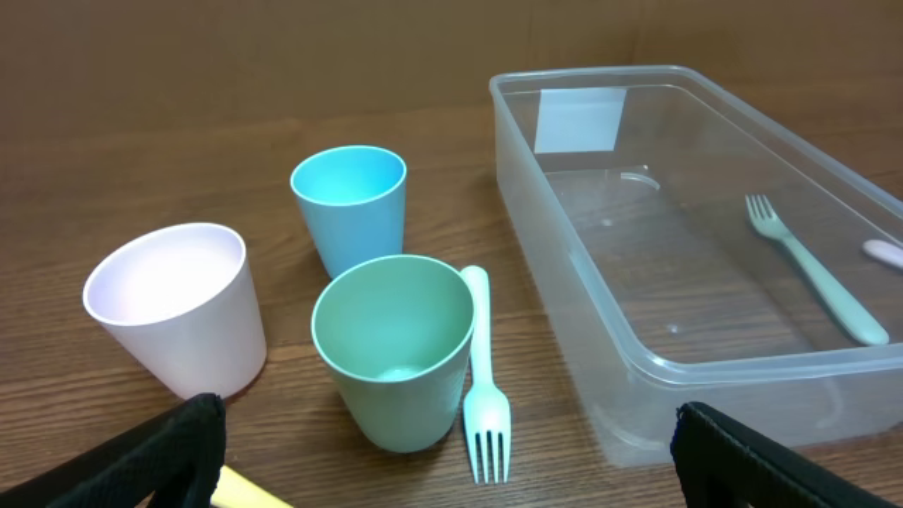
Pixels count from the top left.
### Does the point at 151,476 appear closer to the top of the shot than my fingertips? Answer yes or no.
no

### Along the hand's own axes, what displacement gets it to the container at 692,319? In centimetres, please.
right: 16.4cm, down: 10.5cm, forward: 19.2cm

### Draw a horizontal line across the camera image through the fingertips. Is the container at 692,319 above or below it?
above

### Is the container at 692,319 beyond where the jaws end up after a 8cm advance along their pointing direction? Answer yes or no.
yes

